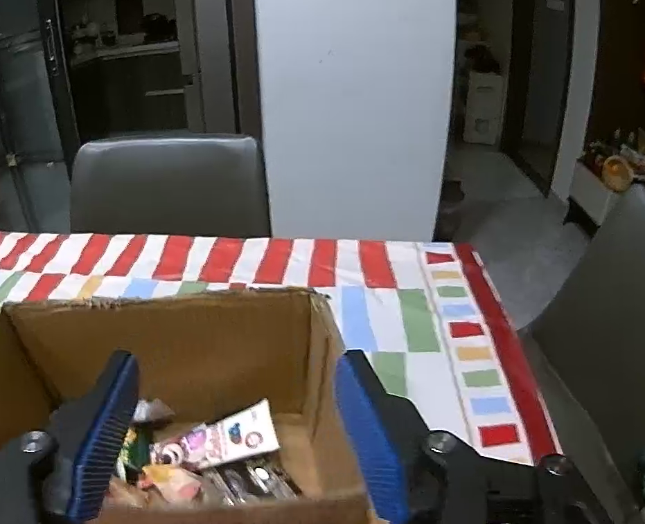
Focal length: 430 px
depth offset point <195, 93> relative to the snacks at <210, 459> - 118 cm
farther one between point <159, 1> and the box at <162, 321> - point <159, 1>
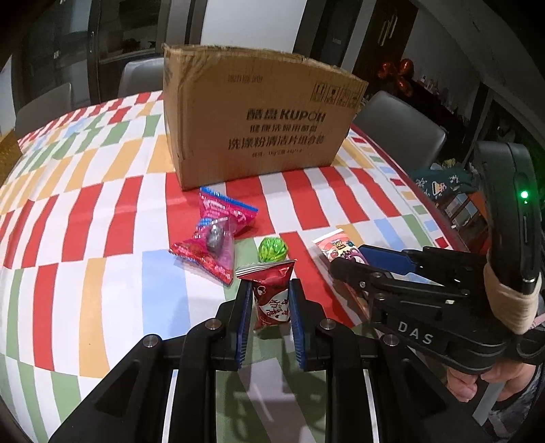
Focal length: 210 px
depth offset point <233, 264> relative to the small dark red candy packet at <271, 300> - 6 cm
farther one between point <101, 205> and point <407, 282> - point <101, 205>
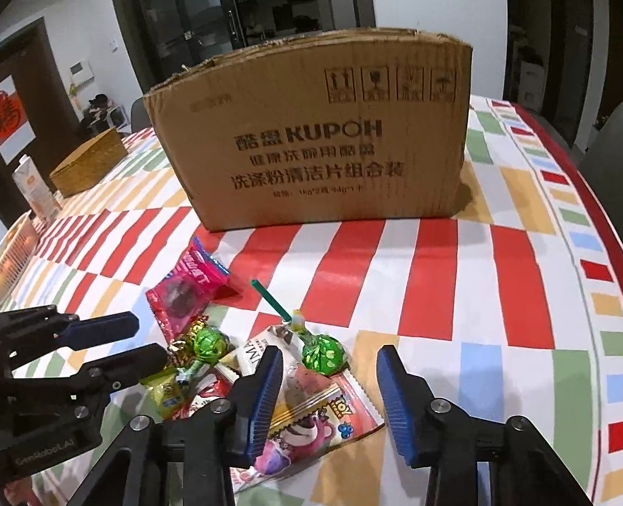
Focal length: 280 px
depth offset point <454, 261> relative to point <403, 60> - 6 cm
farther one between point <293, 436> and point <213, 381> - point <213, 381>
